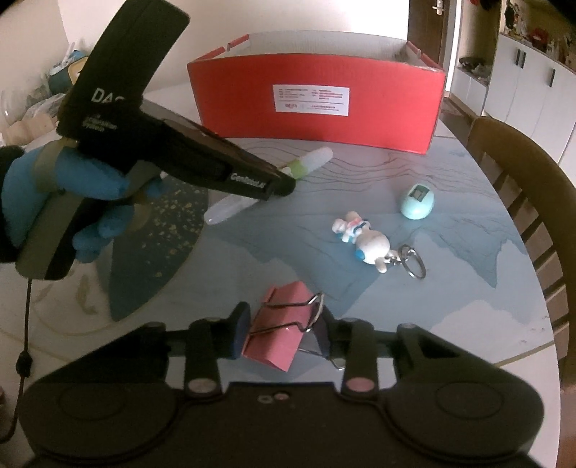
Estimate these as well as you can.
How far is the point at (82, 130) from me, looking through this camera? Approximately 8.8 cm.
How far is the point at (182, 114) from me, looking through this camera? Approximately 39.0 cm.
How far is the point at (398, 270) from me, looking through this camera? Approximately 18.4 cm.
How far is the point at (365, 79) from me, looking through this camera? Approximately 21.4 cm.
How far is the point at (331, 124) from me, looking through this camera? Approximately 27.1 cm.
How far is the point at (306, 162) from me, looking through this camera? Approximately 24.1 cm.
